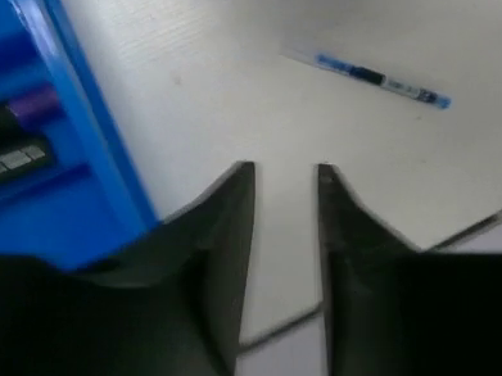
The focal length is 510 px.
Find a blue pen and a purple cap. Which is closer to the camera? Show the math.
Blue pen: at (320, 59), depth ~ 37.8 cm
Purple cap: at (32, 108), depth ~ 32.7 cm
Comparison: 32.7 < 37.8
Answer: purple cap
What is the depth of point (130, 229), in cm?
28.2
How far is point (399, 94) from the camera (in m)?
0.394
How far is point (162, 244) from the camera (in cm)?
8.5
